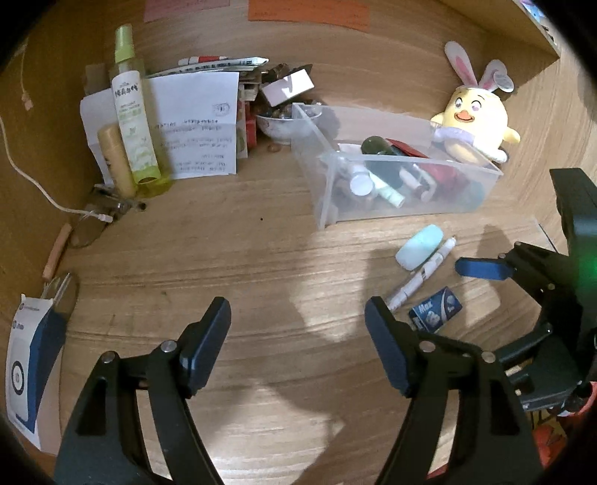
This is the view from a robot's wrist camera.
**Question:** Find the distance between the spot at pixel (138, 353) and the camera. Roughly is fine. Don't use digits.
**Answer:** one hundred twenty-two millimetres

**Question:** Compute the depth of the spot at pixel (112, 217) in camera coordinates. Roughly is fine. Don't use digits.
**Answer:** two hundred five millimetres

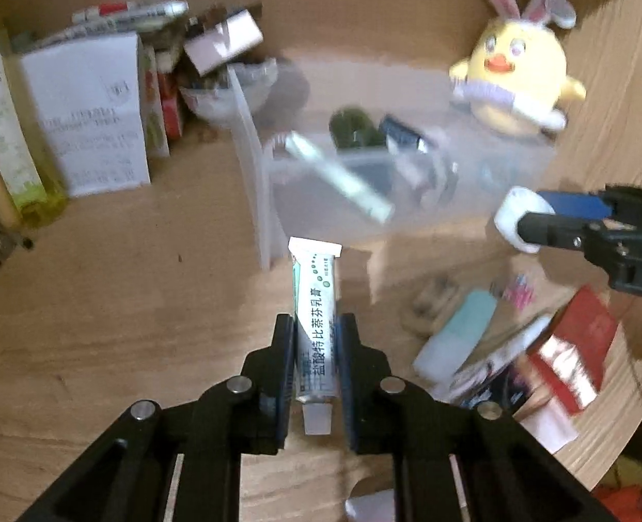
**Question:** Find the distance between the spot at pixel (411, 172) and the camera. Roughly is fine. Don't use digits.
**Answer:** one hundred seventy-seven millimetres

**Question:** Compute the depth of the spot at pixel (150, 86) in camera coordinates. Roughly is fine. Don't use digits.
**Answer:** two hundred sixteen millimetres

